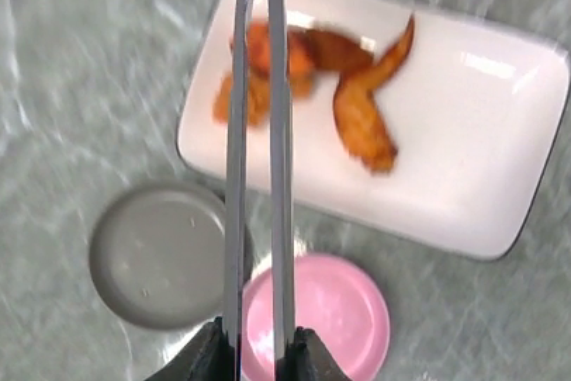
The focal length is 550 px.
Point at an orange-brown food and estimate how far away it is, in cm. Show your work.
Pixel: (338, 54)
Opposite edges: (338, 31), (338, 72)
Span in the image = 72 − 31 = 41 px
Actual span ≈ 2.9 cm
Depth = focal length × actual span / span in the image = 550 × 2.9 / 41 = 38.9 cm
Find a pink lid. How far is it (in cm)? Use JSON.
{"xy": [341, 304], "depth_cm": 40.5}
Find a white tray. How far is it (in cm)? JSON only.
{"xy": [473, 107], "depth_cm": 39.0}
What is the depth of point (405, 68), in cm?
39.5
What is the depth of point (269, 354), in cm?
40.9
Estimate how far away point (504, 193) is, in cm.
38.3
